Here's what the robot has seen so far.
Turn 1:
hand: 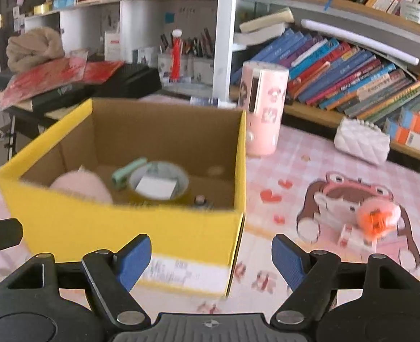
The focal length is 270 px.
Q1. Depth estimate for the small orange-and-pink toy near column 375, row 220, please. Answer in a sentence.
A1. From the lens, the small orange-and-pink toy near column 375, row 220 is about 29 cm away.

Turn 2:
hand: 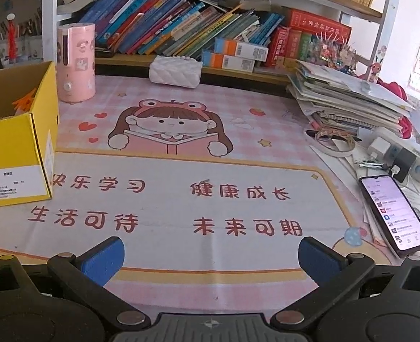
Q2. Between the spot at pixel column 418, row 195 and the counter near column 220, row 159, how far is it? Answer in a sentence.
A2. Measured in 3D, the distance from the counter near column 220, row 159 to the spot at pixel column 418, row 195 is 38 cm.

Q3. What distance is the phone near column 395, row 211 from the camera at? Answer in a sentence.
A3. From the viewpoint of this photo, the phone near column 395, row 211 is 34 cm away.

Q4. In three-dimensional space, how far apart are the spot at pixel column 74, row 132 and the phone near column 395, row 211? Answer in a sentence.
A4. Measured point to point, the spot at pixel column 74, row 132 and the phone near column 395, row 211 are 53 cm apart.

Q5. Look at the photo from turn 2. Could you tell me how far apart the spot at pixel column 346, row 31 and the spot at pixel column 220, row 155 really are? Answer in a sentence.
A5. As the crow flies, the spot at pixel column 346, row 31 to the spot at pixel column 220, row 155 is 64 cm.

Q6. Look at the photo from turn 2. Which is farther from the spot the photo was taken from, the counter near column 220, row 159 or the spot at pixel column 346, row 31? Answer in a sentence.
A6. Of the two, the counter near column 220, row 159 and the spot at pixel column 346, row 31, the farther is the spot at pixel column 346, row 31.

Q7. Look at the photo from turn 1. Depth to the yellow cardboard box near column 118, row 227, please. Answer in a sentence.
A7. Measured from the camera, the yellow cardboard box near column 118, row 227 is 21 cm away.

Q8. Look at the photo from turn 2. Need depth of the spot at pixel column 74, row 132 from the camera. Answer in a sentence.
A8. Seen from the camera, the spot at pixel column 74, row 132 lies at a depth of 41 cm.

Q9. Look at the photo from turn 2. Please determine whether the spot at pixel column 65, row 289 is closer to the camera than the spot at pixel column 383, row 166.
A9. Yes.

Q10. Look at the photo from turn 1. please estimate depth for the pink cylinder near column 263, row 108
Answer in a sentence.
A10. Seen from the camera, the pink cylinder near column 263, row 108 lies at a depth of 44 cm.

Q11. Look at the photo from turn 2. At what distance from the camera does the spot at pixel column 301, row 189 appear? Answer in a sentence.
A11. The spot at pixel column 301, row 189 appears at a camera distance of 38 cm.

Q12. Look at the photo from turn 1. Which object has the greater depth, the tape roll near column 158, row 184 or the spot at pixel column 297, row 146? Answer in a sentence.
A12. Given the tape roll near column 158, row 184 and the spot at pixel column 297, row 146, the farther one from the lens is the spot at pixel column 297, row 146.

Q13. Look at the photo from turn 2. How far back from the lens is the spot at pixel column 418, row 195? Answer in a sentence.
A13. The camera is separated from the spot at pixel column 418, row 195 by 39 cm.

